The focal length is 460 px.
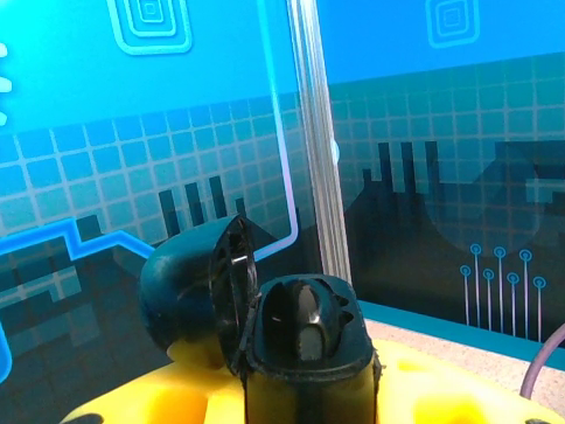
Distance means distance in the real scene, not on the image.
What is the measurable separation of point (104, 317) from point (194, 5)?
0.443 meters

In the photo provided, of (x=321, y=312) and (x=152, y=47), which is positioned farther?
(x=152, y=47)

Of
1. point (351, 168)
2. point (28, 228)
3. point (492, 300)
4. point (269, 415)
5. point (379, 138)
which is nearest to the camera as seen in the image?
point (269, 415)

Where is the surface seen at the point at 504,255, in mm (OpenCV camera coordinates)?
(331, 64, 659)

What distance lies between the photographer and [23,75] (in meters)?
0.506

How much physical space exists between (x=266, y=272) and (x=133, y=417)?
0.726 metres

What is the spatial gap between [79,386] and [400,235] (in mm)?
528

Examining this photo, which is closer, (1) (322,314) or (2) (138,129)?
(1) (322,314)

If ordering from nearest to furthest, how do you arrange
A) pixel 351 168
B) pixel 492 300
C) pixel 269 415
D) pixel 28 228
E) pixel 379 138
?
pixel 269 415 → pixel 28 228 → pixel 492 300 → pixel 379 138 → pixel 351 168

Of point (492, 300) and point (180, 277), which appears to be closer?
point (180, 277)

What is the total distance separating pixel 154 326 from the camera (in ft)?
0.227

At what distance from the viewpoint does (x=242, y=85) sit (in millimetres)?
716

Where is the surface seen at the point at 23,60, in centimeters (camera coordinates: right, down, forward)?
(-28.3, -16.7, 50.5)

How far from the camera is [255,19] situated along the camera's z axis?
2.376 ft

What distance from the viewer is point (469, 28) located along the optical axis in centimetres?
60.3

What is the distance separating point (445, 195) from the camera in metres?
0.700

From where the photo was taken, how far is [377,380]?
0.070 metres

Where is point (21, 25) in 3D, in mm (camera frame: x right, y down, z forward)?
(-284, -204, 501)

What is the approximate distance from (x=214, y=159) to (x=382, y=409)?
25.47 inches

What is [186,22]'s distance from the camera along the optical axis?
0.639 meters

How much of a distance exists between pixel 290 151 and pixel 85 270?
15.24 inches

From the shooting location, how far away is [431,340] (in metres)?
0.696

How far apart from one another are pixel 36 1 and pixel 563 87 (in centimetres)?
63.1
